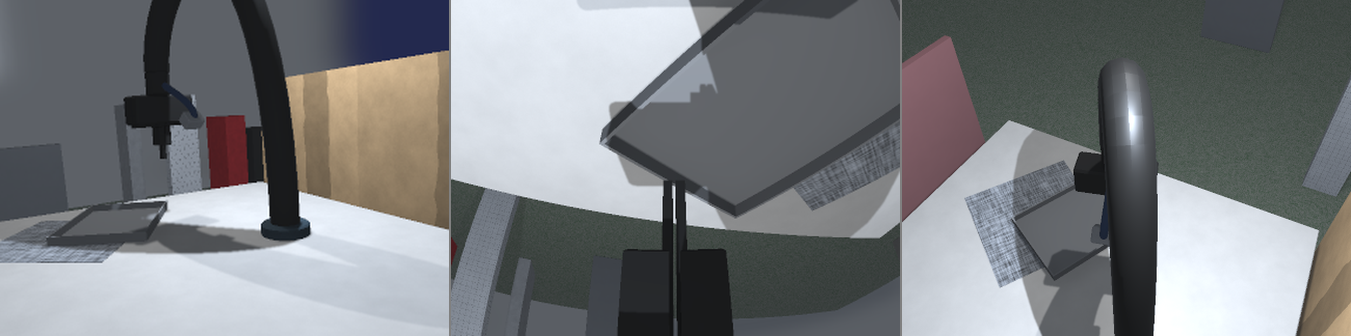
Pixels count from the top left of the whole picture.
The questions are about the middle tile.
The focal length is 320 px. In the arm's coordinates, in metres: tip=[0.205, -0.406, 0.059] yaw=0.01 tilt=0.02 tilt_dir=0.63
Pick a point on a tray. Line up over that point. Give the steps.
Tray: at (782, 81)
Going straight down, the gripper lands at: (671, 30)
Error right in the image ≈ 0.089 m
Error up in the image ≈ -0.040 m
Image right, in the arm's axes = (cos(yaw), sin(yaw)) = (cos(0.01), sin(0.01)) = (1.000, 0.010)
Image up, in the arm's axes = (-sin(yaw), cos(yaw)) = (-0.010, 1.000)
Move = error right × image right + error up × image up = 0.089 × (1.000, 0.010) + (-0.040) × (-0.010, 1.000) = (0.089, -0.039) m
Target = tip + move = (0.205, -0.406) + (0.089, -0.039) = (0.294, -0.445) m
Length of the move = √(0.089² + (-0.039)²) = 0.097 m
Lined up before moving (within 0.02 m)? 0.097 ≥ 0.02, so no
